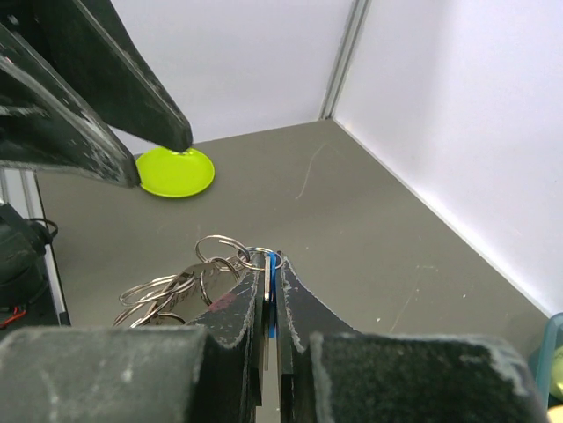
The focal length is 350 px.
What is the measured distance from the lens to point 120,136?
2.262 ft

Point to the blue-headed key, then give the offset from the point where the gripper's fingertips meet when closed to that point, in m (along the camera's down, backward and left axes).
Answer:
[274,266], offset (-0.001, 0.021, -0.001)

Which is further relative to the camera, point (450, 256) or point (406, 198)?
point (406, 198)

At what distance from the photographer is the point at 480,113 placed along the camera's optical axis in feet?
2.138

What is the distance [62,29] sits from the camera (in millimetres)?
140

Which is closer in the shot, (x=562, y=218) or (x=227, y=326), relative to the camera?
(x=227, y=326)

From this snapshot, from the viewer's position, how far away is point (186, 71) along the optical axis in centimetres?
69.1

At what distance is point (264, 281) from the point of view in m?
0.112

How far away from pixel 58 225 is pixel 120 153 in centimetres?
53.6

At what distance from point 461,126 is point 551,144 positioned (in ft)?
0.523

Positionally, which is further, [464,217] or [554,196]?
[464,217]

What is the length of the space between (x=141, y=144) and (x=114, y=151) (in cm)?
66.1

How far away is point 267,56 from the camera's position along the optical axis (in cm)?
76.9

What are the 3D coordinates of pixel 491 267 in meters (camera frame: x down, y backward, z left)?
(0.105, -0.678, -0.416)

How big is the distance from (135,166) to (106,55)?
0.051 m

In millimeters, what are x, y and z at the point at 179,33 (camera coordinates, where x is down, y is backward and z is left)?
(-335, -632, 190)

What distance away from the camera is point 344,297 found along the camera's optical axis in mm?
564

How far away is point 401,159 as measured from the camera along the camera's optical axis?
83.3 cm
